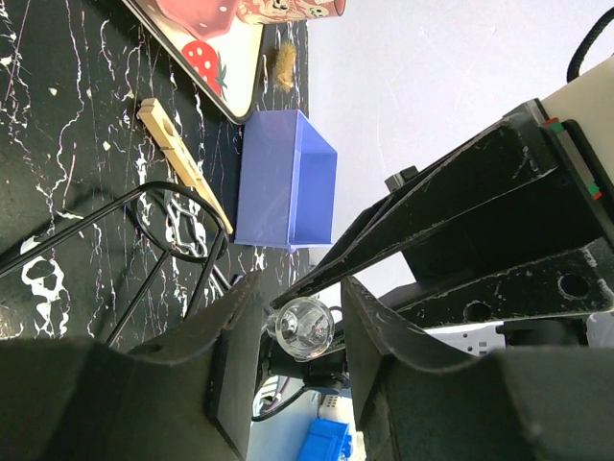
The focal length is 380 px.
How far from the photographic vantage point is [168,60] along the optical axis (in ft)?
1.079

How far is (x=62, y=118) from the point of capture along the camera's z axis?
236mm

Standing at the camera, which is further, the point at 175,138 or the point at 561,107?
the point at 175,138

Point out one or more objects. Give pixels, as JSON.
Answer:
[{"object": "glass tube", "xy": [305, 328]}]

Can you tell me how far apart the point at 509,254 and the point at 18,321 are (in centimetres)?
26.2

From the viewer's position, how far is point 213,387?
66mm

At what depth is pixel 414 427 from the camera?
6.0cm

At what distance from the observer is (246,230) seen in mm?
462

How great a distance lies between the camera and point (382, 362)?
74 mm

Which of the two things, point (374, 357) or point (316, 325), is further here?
point (316, 325)

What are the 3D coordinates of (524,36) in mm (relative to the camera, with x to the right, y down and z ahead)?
(385, -351, 660)

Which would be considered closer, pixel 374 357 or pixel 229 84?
pixel 374 357

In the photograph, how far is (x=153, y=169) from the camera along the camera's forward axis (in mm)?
319

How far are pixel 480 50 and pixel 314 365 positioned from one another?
2.060 feet

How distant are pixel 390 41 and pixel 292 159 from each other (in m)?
0.436

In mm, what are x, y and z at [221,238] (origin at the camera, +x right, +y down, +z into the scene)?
(-64, 3, 273)

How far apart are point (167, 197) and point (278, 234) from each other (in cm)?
14.9

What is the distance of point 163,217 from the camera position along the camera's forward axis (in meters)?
0.336
